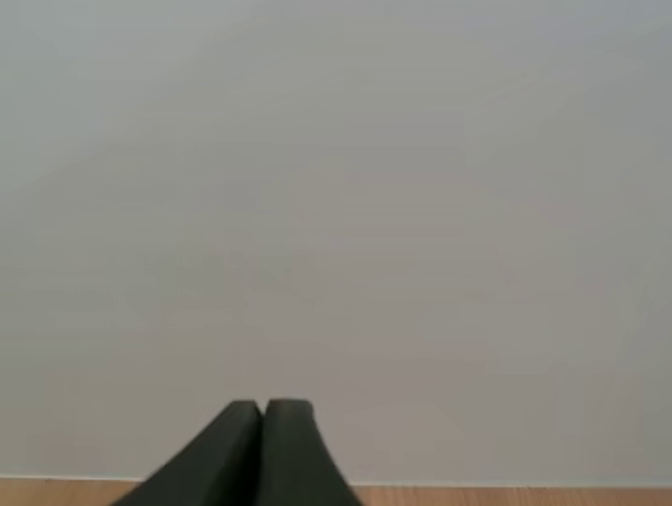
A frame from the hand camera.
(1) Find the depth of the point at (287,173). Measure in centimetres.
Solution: 39.8 cm.
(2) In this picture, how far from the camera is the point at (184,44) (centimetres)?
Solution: 37.8 cm.
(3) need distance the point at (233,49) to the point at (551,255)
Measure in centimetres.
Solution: 20.9 cm.
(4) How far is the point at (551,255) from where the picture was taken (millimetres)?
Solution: 411 mm.
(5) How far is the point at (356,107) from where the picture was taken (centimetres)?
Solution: 38.7 cm.
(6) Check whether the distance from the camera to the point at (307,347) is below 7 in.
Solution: No.
